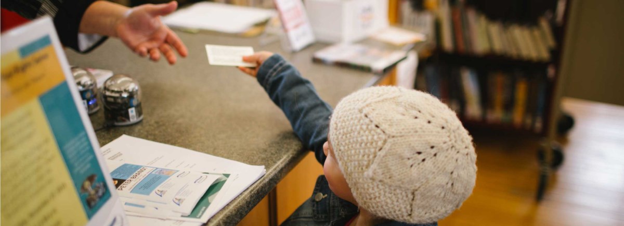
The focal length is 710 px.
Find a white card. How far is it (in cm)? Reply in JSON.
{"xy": [229, 55], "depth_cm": 139.7}
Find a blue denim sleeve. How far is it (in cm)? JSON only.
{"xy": [296, 102], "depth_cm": 127.8}
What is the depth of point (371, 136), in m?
0.981
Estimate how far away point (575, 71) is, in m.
2.027
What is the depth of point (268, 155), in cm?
120.7
